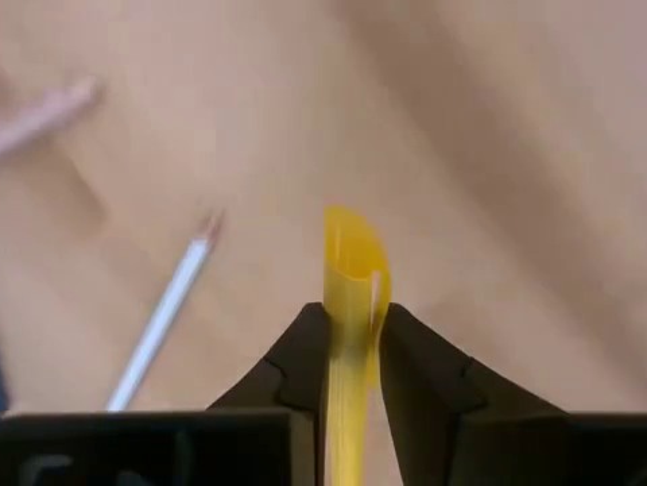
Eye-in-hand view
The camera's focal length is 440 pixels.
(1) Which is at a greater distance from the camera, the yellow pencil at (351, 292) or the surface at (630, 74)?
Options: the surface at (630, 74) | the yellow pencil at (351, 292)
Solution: the surface at (630, 74)
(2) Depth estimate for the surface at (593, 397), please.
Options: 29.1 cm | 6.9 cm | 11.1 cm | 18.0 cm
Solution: 18.0 cm
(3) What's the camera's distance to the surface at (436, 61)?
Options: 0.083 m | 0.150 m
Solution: 0.150 m
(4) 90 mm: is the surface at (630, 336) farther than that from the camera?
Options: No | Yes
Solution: Yes
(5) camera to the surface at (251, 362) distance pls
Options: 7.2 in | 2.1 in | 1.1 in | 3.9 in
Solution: 7.2 in
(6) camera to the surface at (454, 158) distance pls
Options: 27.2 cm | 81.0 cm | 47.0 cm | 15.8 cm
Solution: 15.8 cm
